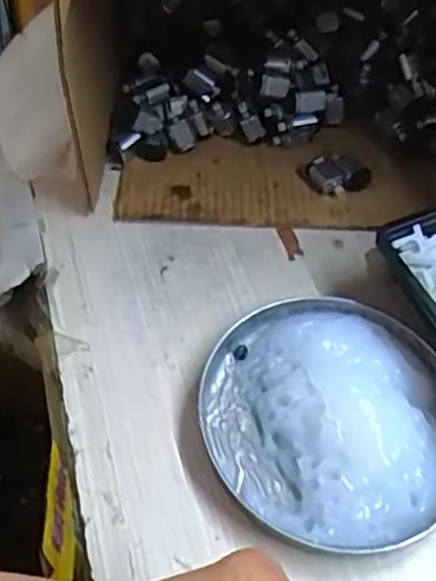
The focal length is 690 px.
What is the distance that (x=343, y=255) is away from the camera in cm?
48.2

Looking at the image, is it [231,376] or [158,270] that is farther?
[158,270]

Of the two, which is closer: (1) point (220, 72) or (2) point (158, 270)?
(2) point (158, 270)

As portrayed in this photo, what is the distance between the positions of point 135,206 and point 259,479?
209 mm

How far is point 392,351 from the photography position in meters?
0.420

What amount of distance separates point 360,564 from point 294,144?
300 mm

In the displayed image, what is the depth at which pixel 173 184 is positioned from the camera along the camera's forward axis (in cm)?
50.7

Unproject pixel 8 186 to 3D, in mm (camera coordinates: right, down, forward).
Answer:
(-157, -77, 505)

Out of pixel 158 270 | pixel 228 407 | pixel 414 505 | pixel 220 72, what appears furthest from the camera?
pixel 220 72

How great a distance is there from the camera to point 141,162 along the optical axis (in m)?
0.520

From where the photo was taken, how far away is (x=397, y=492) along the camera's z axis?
0.371 metres

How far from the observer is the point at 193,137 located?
52.8 centimetres

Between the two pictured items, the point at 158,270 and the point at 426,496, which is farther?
the point at 158,270

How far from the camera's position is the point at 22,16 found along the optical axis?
18.81 inches

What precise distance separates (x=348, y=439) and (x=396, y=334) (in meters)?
0.085

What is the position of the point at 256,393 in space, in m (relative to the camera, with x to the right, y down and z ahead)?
(0.022, 0.058, 0.414)

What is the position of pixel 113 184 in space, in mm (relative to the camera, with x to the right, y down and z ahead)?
(-79, -80, 513)

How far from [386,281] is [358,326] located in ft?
0.194

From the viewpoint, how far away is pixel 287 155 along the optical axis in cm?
53.4

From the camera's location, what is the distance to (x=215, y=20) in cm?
52.9

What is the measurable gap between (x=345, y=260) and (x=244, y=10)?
0.218 m

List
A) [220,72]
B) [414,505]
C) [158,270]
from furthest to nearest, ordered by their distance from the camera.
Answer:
[220,72] → [158,270] → [414,505]

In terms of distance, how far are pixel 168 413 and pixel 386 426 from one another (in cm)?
11.9
